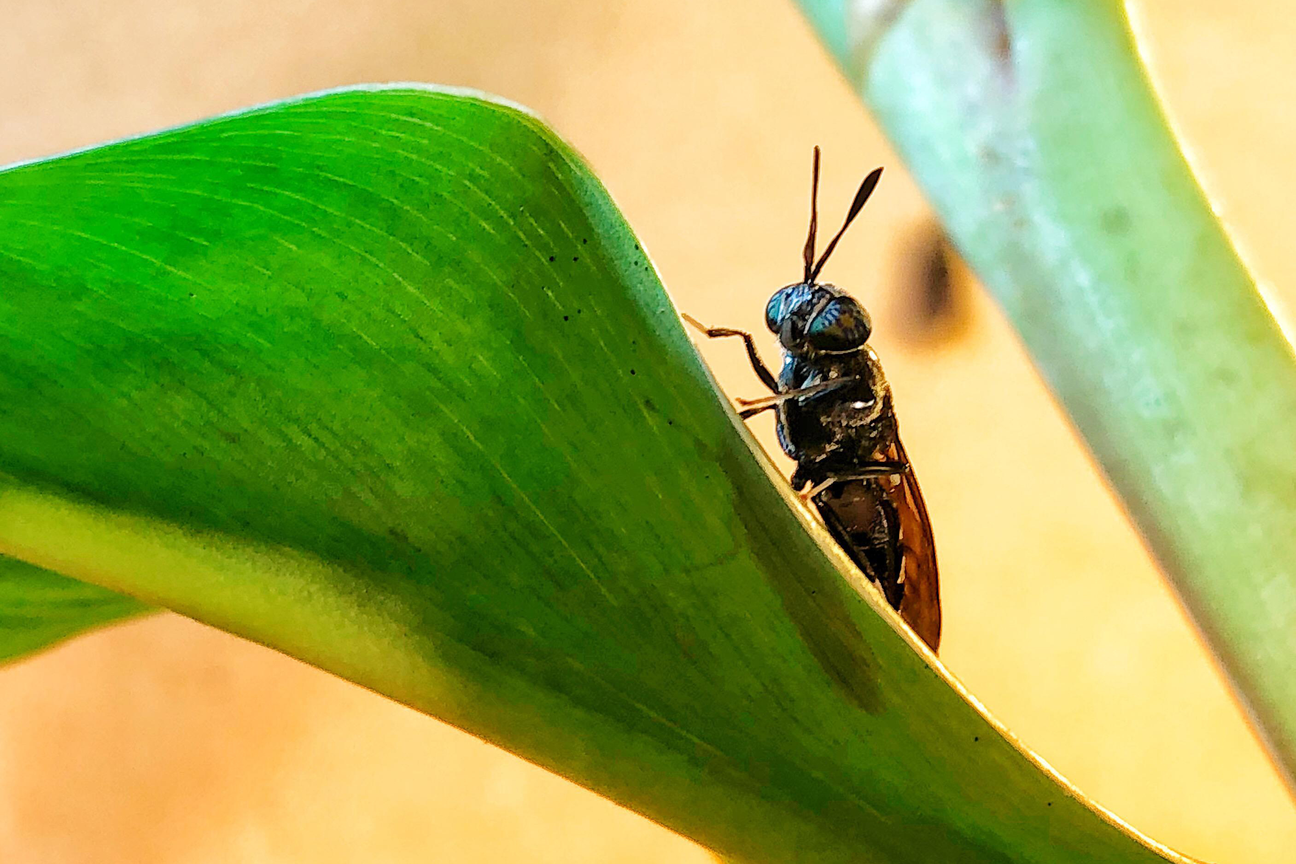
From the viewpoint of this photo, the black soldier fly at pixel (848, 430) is 0.046 meters away.
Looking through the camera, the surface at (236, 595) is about 0.019 meters away.
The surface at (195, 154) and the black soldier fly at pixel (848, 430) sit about 0.031 meters from each other.
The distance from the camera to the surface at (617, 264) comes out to 0.020 meters.
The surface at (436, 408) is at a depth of 0.019 meters.
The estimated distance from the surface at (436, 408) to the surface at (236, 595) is 0.005 meters.
